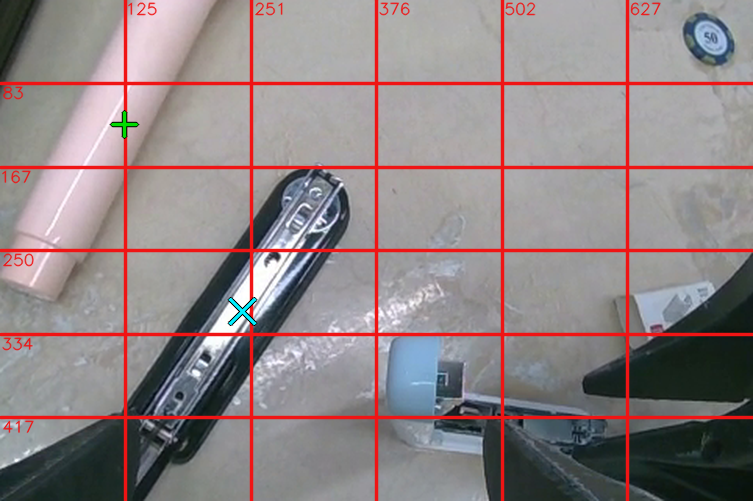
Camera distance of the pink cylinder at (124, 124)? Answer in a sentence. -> The estimated depth of the pink cylinder at (124, 124) from the camera is 0.270m.
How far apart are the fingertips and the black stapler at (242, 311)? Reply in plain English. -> Straight-line range from the fingertips to the black stapler at (242, 311): 0.126m.
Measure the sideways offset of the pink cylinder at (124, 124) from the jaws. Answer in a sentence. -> Relative to the jaws, the side-to-side position of the pink cylinder at (124, 124) is 0.089m to the left.
